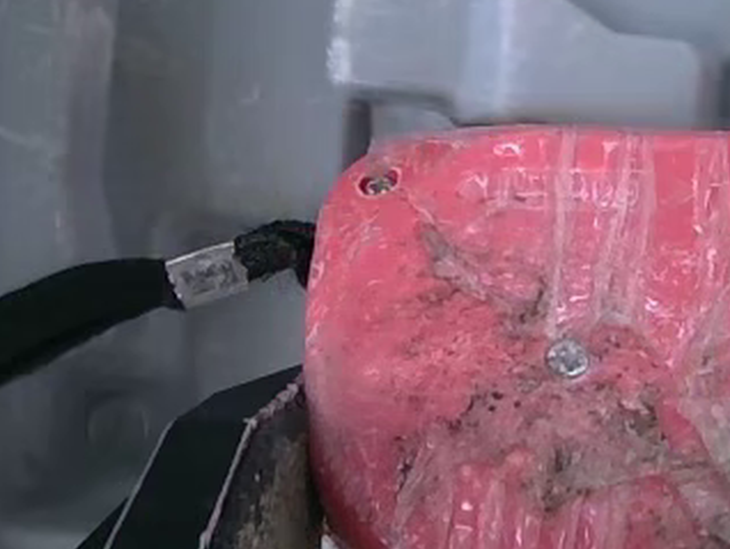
Prompt: Which one is closer up, the red tape measure at (570, 382) or pixel (579, 74)? Tell me briefly.
Response: The red tape measure at (570, 382) is the nearer one.

Prompt: Which one is closer up, pixel (464, 292) or pixel (418, 31)? Tell me briefly.
Response: Pixel (464, 292) is the nearer one.

Prompt: please estimate depth for pixel (669, 90)
(Unit: centimetres) Tell me briefly.
Response: About 11.1 centimetres.

Prompt: How far into the scene is pixel (210, 251), counting from the camera? (Unit: centimetres) Tell me briefly.
Response: 11.5 centimetres.

